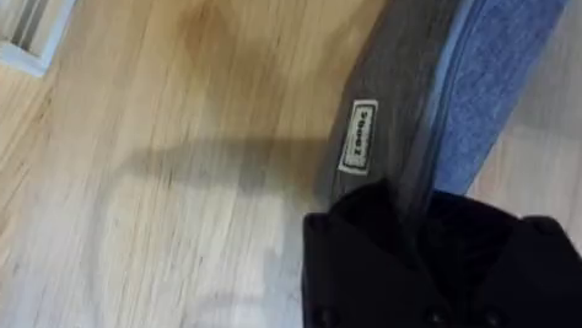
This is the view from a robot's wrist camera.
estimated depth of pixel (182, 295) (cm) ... 26.3
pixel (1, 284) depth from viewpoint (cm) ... 26.4
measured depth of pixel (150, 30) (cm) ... 27.6
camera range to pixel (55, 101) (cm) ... 27.3
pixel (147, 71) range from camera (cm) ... 27.4
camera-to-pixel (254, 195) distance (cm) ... 26.7
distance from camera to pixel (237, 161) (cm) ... 26.9
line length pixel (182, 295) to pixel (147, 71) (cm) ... 13.6
